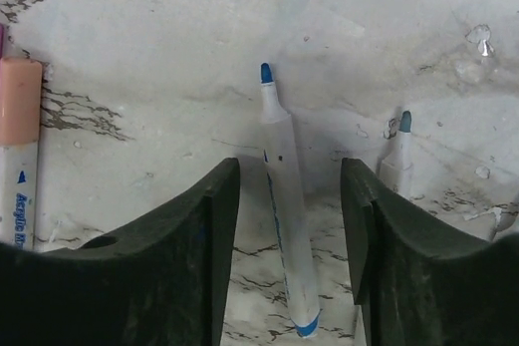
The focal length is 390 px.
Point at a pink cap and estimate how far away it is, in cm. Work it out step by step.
Position in the image: (20, 75)
Edge pixels: (17, 144), (21, 59)
Apparent size = sqrt((21 - 17)**2 + (144 - 59)**2) = 85 px
Real size ~ 3.1 cm
Depth = focal length * real size / apparent size = 390 * 3.1 / 85 = 14.2 cm
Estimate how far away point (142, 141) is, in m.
0.15
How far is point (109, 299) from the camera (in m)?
0.05
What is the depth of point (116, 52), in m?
0.14
